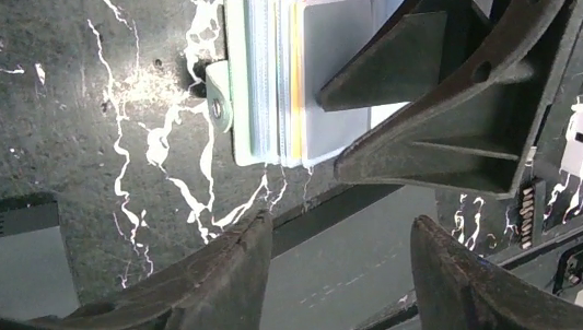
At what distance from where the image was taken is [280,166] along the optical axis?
0.980ft

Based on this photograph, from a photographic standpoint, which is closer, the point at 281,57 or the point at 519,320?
the point at 519,320

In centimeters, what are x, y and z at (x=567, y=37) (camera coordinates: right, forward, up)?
(9.4, 15.0, 4.4)

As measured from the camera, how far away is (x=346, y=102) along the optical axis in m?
0.254

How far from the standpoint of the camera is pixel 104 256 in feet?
0.898

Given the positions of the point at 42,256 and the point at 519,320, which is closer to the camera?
the point at 519,320

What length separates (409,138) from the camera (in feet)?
0.648

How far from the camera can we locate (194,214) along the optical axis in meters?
0.287

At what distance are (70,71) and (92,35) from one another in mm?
20

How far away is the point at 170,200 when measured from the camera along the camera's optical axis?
277mm

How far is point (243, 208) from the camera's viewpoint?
300mm

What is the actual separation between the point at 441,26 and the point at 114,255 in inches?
8.48

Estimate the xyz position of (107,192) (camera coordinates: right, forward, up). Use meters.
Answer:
(-0.095, 0.260, -0.015)

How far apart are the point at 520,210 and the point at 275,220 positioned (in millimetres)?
256

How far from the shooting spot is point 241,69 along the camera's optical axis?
25.7 cm

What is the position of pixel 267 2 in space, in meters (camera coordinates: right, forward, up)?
(-0.011, 0.237, 0.081)

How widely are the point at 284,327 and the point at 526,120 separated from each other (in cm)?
21.5

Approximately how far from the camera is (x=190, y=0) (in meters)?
0.238

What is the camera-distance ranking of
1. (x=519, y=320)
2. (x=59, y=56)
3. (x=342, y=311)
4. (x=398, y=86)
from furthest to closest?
(x=342, y=311) > (x=398, y=86) > (x=59, y=56) > (x=519, y=320)

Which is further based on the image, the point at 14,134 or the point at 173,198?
the point at 173,198

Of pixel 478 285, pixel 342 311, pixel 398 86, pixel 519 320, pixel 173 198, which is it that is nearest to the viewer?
pixel 519 320

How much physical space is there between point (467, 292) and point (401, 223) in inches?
10.03

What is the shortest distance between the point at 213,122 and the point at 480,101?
5.74 inches
